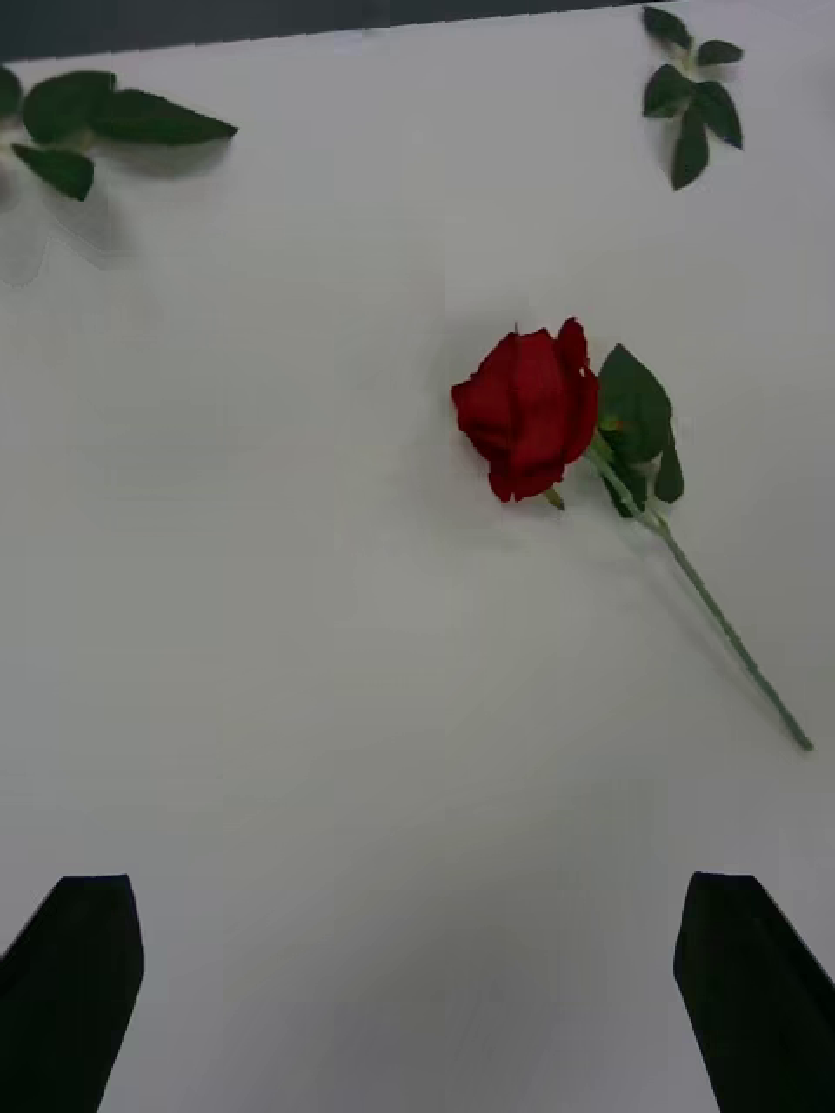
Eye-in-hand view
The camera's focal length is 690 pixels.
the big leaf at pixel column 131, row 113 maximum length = 70 millimetres
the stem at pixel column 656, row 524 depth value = 413 millimetres
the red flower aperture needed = 70 millimetres
